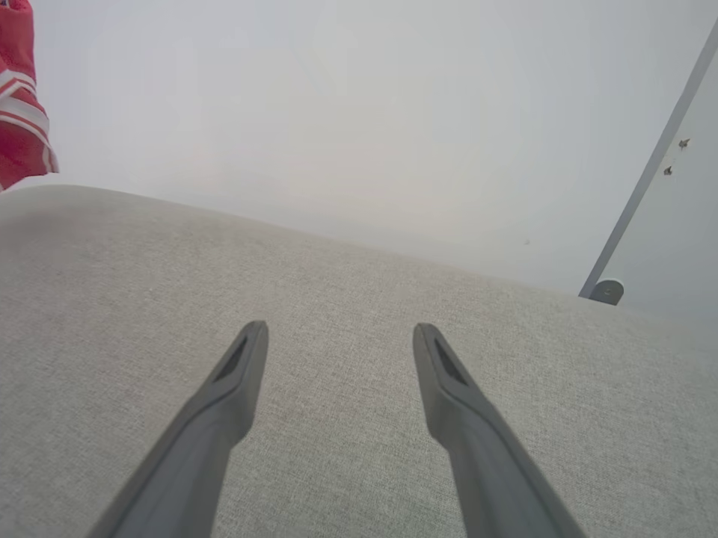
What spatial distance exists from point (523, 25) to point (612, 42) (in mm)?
100

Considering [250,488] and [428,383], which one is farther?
[250,488]

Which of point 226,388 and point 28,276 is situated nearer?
point 226,388

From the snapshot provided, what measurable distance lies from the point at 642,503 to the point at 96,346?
33.9 centimetres

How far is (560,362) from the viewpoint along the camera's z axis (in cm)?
27.4

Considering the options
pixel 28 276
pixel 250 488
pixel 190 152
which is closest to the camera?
pixel 250 488

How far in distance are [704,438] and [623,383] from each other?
0.169ft

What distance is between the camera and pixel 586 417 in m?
0.235

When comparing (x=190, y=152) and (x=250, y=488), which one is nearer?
(x=250, y=488)

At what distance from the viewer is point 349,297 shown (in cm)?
31.3

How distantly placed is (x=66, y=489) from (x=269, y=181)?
1.812 ft

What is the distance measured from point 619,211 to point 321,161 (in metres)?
0.433

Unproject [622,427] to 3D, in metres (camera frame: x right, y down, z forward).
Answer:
(0.161, 0.097, 0.231)

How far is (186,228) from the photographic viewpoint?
404 millimetres

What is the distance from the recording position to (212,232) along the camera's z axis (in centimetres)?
40.2

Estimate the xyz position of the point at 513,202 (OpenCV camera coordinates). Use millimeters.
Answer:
(221, -96, 545)

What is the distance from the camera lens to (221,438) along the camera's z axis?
73 mm

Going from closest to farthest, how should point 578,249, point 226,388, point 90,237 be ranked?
point 226,388, point 90,237, point 578,249

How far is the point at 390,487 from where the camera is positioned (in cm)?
18.6

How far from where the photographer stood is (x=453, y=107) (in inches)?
19.90

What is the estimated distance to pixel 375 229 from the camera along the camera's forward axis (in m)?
0.636

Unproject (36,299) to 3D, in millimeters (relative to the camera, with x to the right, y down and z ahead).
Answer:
(-261, 25, 277)

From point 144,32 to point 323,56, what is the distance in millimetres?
325
